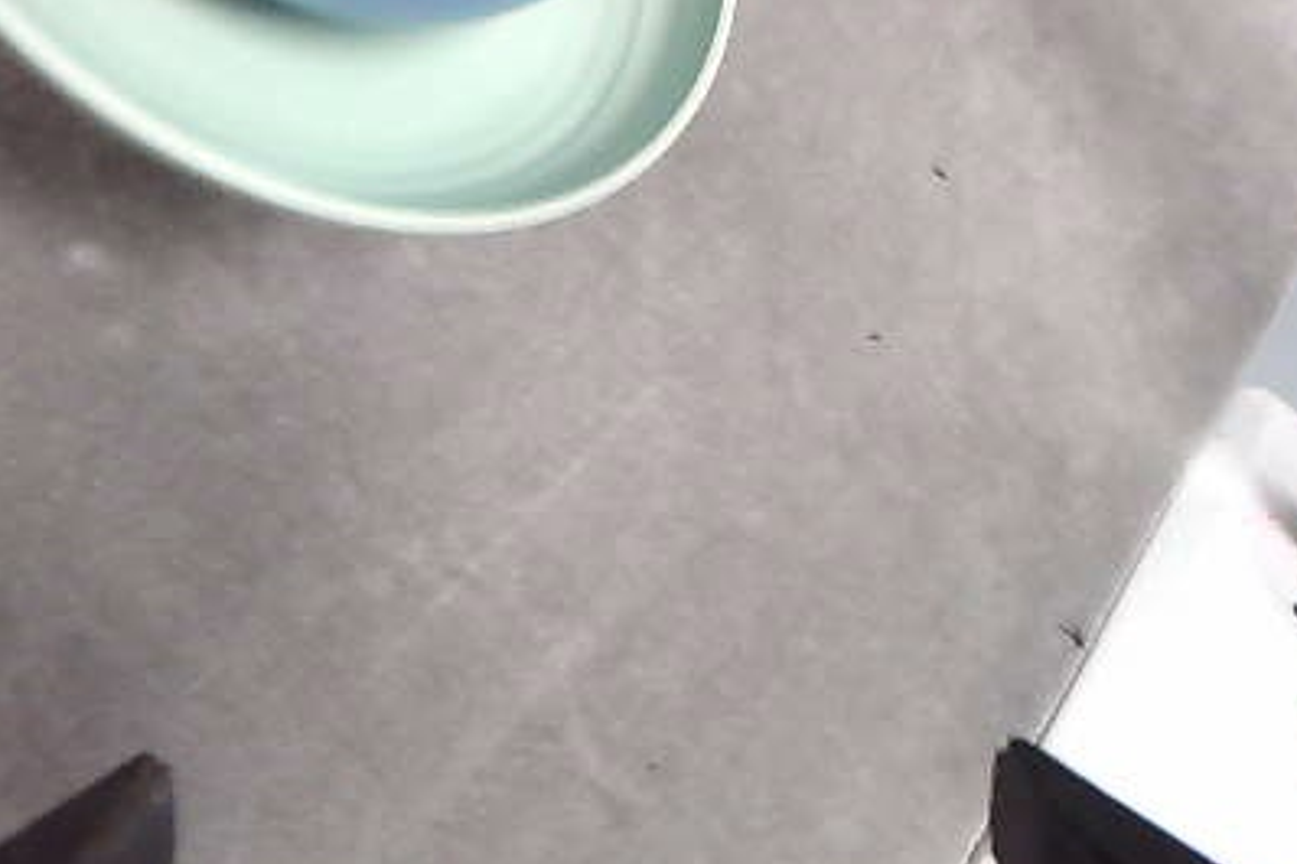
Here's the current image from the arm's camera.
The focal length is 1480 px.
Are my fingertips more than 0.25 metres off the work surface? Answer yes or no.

No.

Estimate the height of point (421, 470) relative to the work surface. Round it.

0.00 metres.

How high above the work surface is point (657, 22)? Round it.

0.05 metres.

